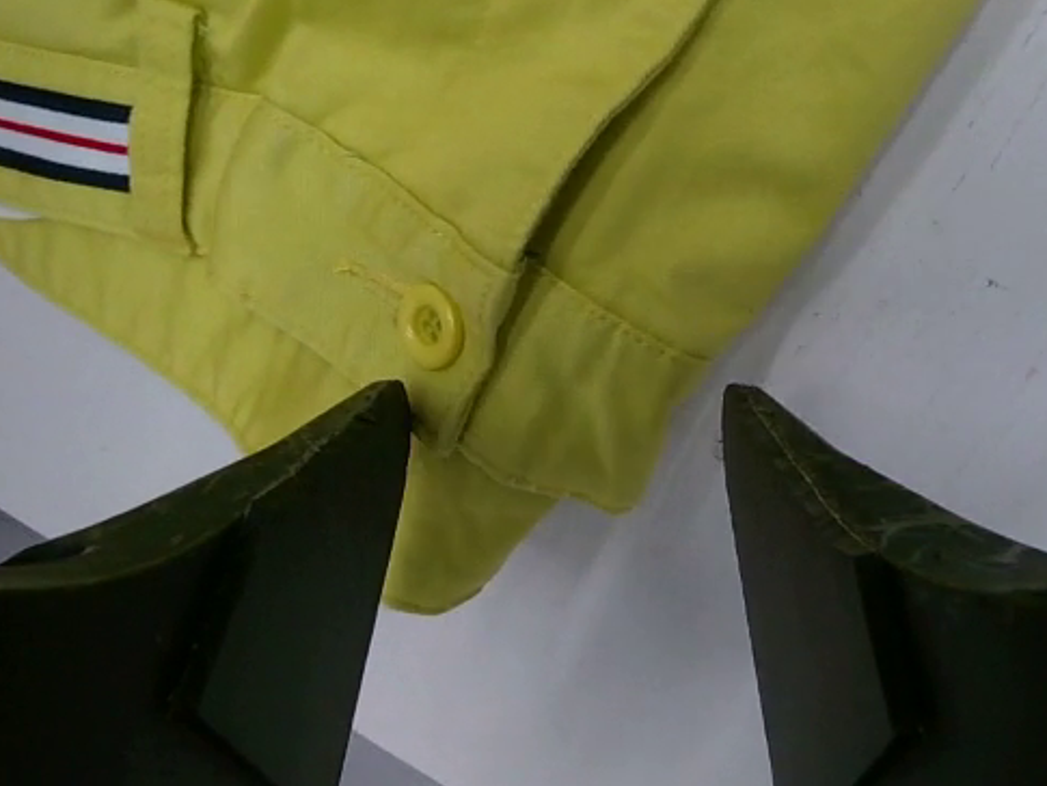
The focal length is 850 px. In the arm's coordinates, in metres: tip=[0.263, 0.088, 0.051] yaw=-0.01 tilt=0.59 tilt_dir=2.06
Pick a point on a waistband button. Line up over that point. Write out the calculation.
Waistband button: pixel (432, 327)
Where the gripper would land: (564, 405)
Offset right in the image ≈ -0.023 m
Offset up in the image ≈ 0.014 m
Image right, in the arm's axes = (cos(yaw), sin(yaw)) = (cos(-0.01), sin(-0.01)) = (1.000, -0.010)
Image up, in the arm's axes = (-sin(yaw), cos(yaw)) = (0.010, 1.000)
Move = offset right · image right + offset up · image up = -0.023 · (1.000, -0.010) + 0.014 · (0.010, 1.000) = (-0.023, 0.014) m
Target = tip + move = (0.263, 0.088) + (-0.023, 0.014) = (0.240, 0.102) m
Length of the move = √((-0.023)² + 0.014²) = 0.027 m
Already lined up (within 0.02 m)? 0.027 ≥ 0.02, so no
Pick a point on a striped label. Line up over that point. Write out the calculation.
Striped label: pixel (26, 132)
Where the gripper would land: (564, 405)
Offset right in the image ≈ -0.123 m
Offset up in the image ≈ 0.041 m
Image right, in the arm's axes = (cos(yaw), sin(yaw)) = (cos(-0.01), sin(-0.01)) = (1.000, -0.010)
Image up, in the arm's axes = (-sin(yaw), cos(yaw)) = (0.010, 1.000)
Move = offset right · image right + offset up · image up = -0.123 · (1.000, -0.010) + 0.041 · (0.010, 1.000) = (-0.123, 0.042) m
Target = tip + move = (0.263, 0.088) + (-0.123, 0.042) = (0.140, 0.130) m
Length of the move = √((-0.123)² + 0.042²) = 0.130 m
Already lined up (within 0.02 m)? 0.130 ≥ 0.02, so no
